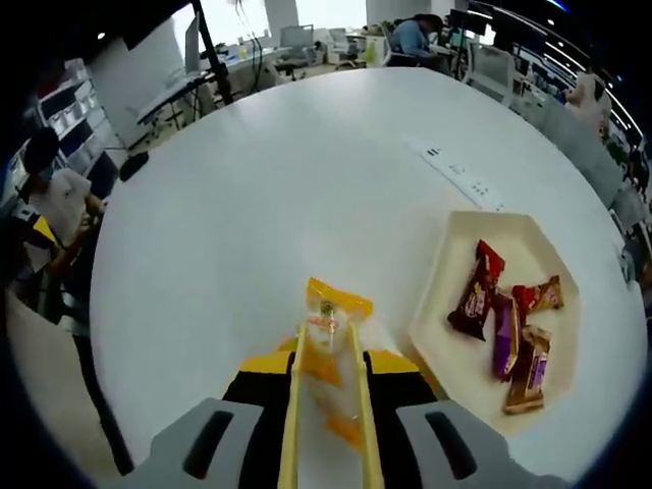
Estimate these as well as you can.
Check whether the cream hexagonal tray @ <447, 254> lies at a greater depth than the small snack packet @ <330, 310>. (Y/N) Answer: Y.
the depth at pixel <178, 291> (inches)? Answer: 7.1 in.
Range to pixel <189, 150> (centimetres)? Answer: 32.5 cm.
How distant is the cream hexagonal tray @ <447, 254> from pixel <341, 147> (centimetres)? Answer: 19.6 cm.
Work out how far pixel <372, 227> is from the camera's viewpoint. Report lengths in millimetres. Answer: 201 mm.
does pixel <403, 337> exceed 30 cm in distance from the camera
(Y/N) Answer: N.
